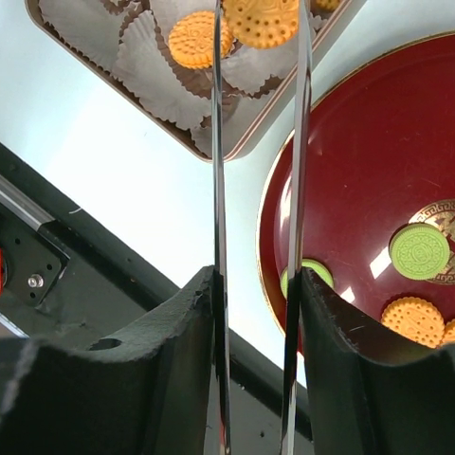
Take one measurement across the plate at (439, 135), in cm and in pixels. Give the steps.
True span ≈ 19.8 cm
Opposite edges: (431, 37), (431, 301)
Span in pixels = 301 − 37 = 264 px
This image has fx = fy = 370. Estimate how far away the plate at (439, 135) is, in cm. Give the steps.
Depth = focal length × true span / span in pixels = 370 × 19.8 / 264 = 27.8 cm
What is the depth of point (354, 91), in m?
0.271
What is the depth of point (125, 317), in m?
0.365
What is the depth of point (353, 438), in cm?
7.0
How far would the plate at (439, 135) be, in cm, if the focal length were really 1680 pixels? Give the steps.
Depth = focal length × true span / span in pixels = 1680 × 19.8 / 264 = 126.0 cm
